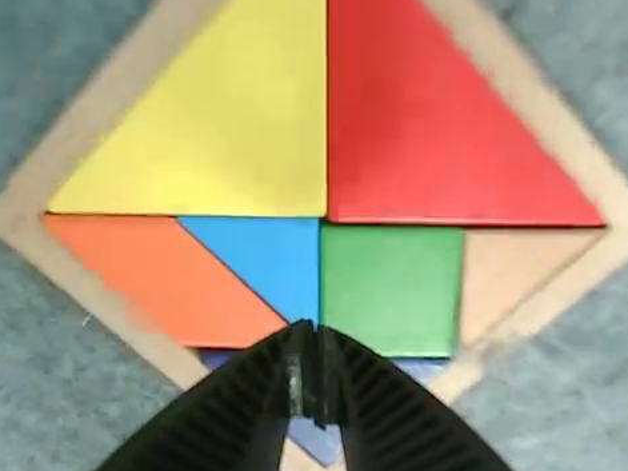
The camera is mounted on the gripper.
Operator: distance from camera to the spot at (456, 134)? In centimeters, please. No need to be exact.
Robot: 14 cm
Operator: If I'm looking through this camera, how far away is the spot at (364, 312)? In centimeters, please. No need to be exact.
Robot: 15 cm
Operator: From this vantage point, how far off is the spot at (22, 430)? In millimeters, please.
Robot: 183 mm
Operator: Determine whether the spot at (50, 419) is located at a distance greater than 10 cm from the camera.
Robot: yes
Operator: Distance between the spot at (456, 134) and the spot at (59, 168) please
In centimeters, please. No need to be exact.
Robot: 9 cm
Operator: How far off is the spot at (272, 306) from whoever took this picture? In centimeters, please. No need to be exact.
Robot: 16 cm
